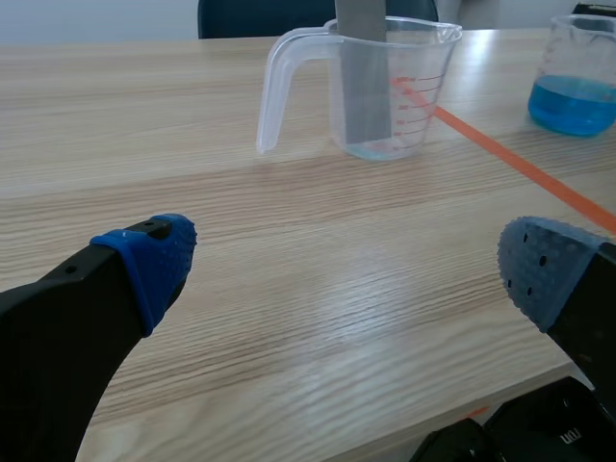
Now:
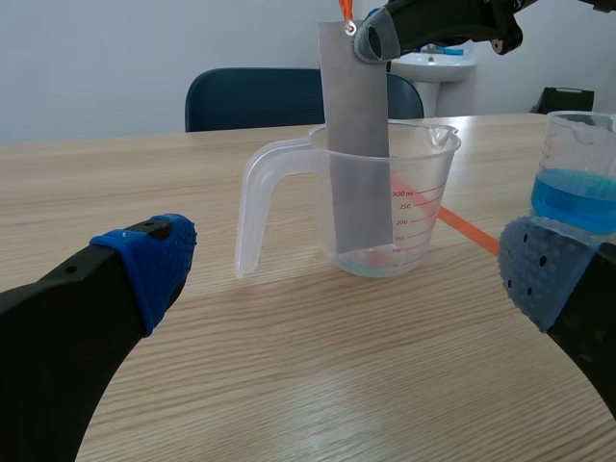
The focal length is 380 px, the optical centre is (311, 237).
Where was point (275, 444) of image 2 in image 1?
[294, 260]
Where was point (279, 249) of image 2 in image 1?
[295, 138]
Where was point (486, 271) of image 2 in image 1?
[474, 160]
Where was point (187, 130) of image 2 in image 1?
[199, 37]
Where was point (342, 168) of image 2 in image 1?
[353, 56]
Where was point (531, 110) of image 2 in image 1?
hidden
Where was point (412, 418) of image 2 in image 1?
[399, 251]
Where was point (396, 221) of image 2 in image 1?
[397, 106]
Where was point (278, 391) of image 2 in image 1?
[296, 231]
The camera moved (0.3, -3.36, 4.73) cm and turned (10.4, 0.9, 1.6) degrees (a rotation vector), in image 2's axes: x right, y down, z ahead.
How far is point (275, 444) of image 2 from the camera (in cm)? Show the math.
Match in image 1: (294, 260)
Lens distortion: small
With the camera's turn undone = (294, 260) rotated by (-10.4, -0.9, -1.6) degrees = (289, 331)
Shift in y = 331 - 444 = -113 px
Pixels from centre = 331 - 237 = 94 px
Depth = (focal length * move down - pixels from centre * move ahead) / shift = (380 * (-3.36) - 94 * 4.73) / (-113) = (-1276.8 - 444.62) / (-113) = -1721.42 / (-113) = 15.2 cm
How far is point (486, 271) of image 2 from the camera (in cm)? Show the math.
Match in image 1: (474, 160)
Lens distortion: small
With the camera's turn undone = (474, 160) rotated by (-10.4, -0.9, -1.6) degrees = (462, 226)
Shift in y = 226 - 271 = -45 px
Pixels from centre = 226 - 237 = -11 px
Depth = (focal length * move down - pixels from centre * move ahead) / shift = (380 * (-3.36) - (-11) * 4.73) / (-45) = (-1276.8 - (-52.03)) / (-45) = -1224.77 / (-45) = 27.2 cm
